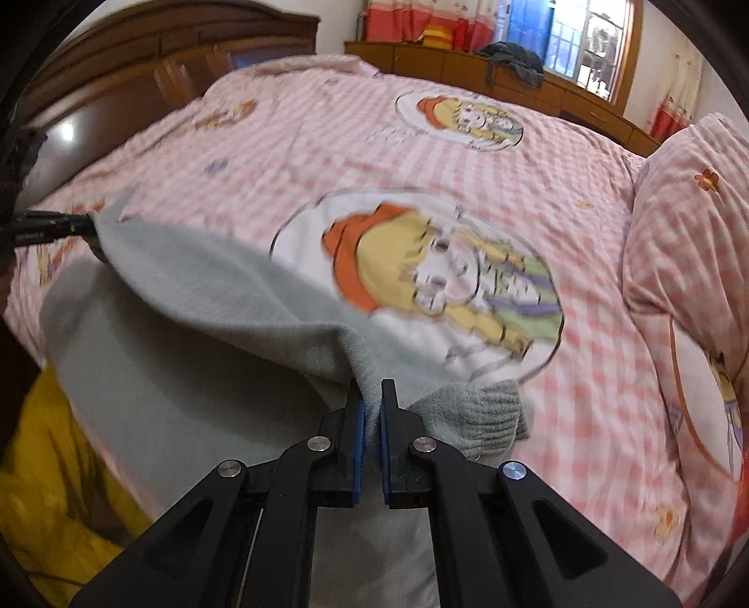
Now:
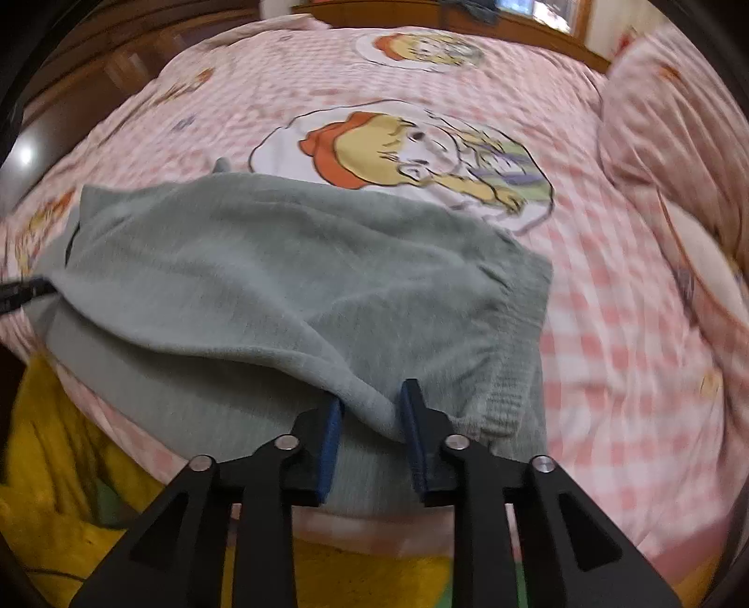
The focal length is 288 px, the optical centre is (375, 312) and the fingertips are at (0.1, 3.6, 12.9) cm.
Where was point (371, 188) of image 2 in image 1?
[383, 316]
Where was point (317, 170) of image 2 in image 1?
[335, 278]
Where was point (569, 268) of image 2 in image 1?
[554, 423]
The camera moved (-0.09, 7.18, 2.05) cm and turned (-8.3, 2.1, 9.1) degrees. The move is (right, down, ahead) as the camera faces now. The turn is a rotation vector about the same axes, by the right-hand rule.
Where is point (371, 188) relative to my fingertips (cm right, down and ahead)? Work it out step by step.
Same point in image 1: (383, 316)
Lens distortion: too large to triangulate
Depth ≈ 22.6 cm
Right of the camera ≈ -0.3 cm
Down from the camera ≈ -10.4 cm
From the fingertips = (right, down, depth) - fingertips = (-0.3, -10.4, 22.6) - (0.1, 3.6, 12.9) = (-0.4, -14.0, 9.7) cm
Between the fingers? no
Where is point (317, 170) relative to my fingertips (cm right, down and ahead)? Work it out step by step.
Same point in image 1: (335, 278)
Lens distortion: too large to triangulate
Depth ≈ 24.1 cm
Right of the camera ≈ -5.5 cm
Down from the camera ≈ -13.3 cm
From the fingertips = (right, down, depth) - fingertips = (-5.5, -13.3, 24.1) - (0.1, 3.6, 12.9) = (-5.6, -16.9, 11.2) cm
Between the fingers? no
